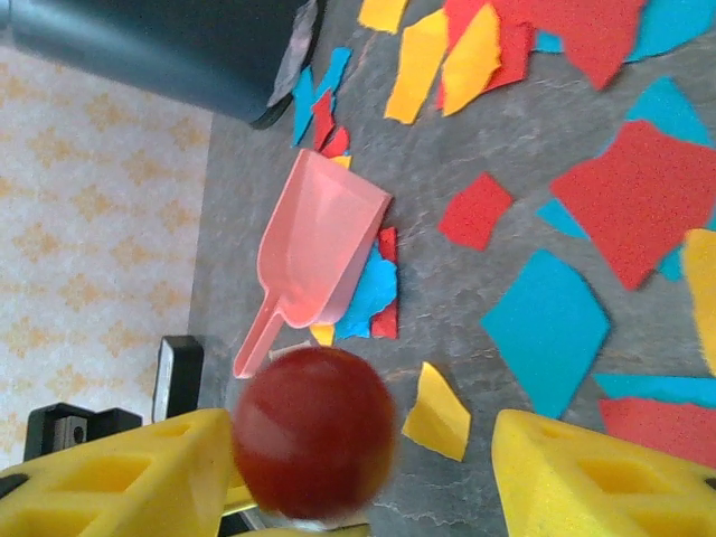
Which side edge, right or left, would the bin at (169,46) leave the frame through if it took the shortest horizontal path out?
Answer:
left
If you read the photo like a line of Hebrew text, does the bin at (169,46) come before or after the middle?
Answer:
after
